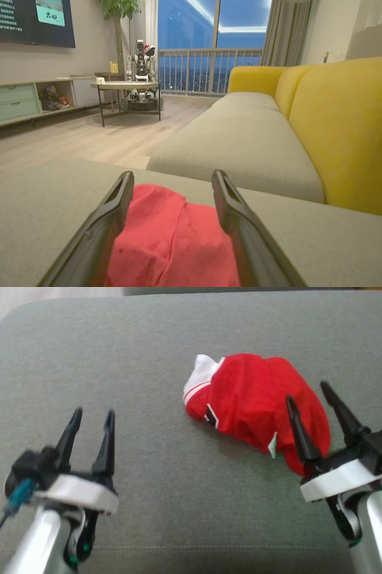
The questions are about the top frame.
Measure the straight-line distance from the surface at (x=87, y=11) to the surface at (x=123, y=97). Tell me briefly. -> It's about 3.9 feet.
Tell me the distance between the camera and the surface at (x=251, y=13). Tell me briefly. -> The camera is 9.7 feet from the surface at (x=251, y=13).
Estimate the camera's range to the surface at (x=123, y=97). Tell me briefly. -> The surface at (x=123, y=97) sits about 8.7 feet away.
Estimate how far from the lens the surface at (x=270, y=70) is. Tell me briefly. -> Maybe 7.5 feet.
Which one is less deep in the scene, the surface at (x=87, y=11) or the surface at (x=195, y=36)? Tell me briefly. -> The surface at (x=87, y=11) sits closer.
